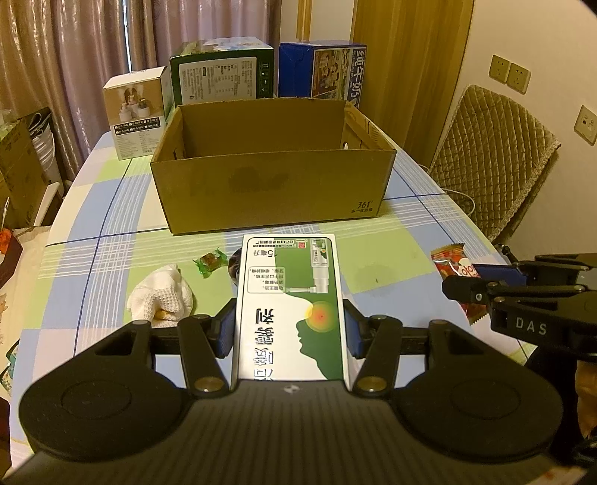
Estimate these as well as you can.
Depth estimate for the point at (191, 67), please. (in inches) approx. 17.1 in
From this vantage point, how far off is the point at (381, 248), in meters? approx. 0.412 m
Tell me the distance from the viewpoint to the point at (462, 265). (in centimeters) approx. 19.2 cm
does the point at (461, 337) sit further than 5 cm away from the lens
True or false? true
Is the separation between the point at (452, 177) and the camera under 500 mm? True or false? false
